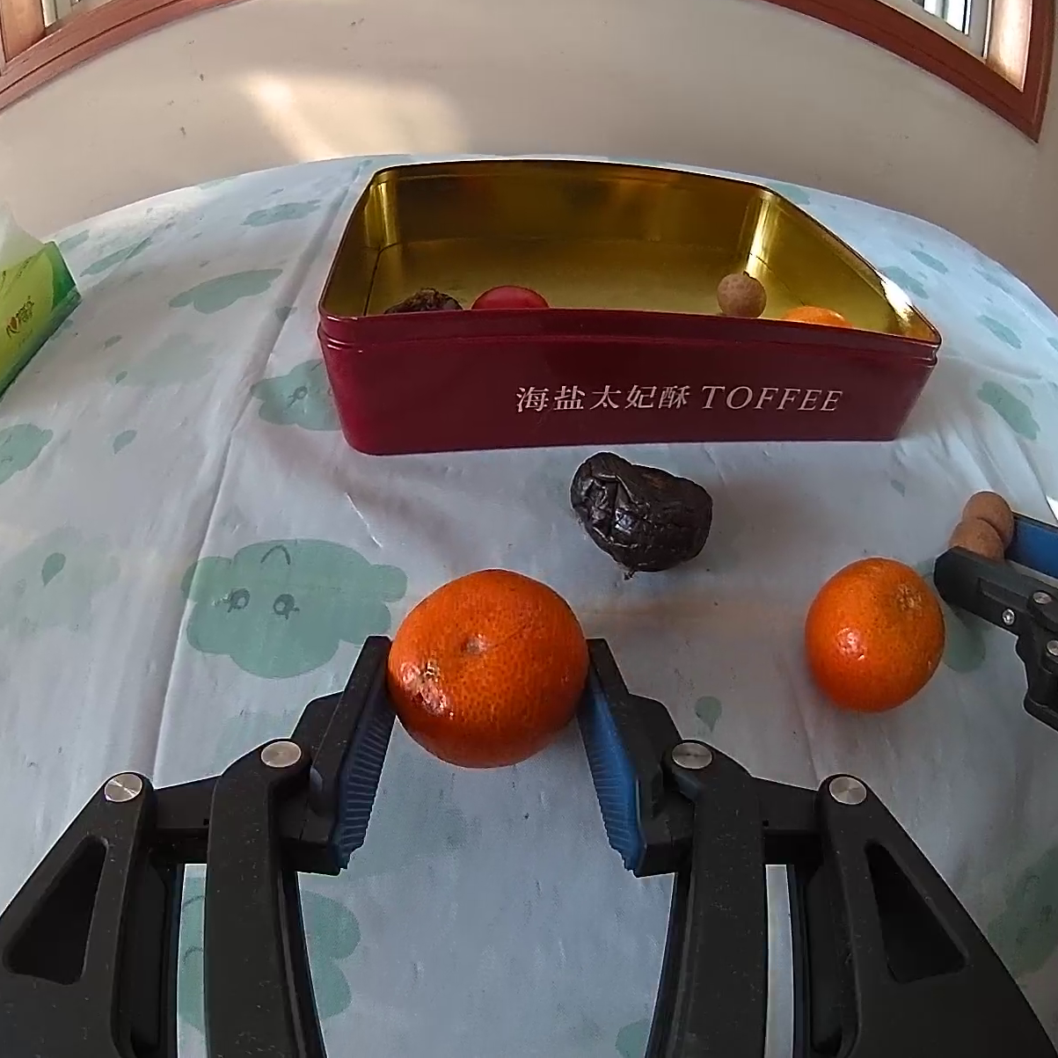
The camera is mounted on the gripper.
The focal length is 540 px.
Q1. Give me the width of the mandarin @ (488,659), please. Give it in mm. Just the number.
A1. 40

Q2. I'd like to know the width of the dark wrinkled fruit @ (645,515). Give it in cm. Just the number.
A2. 3.7

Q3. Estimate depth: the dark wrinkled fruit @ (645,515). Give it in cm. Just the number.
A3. 12.6

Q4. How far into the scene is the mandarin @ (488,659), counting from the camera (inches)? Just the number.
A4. 3.8

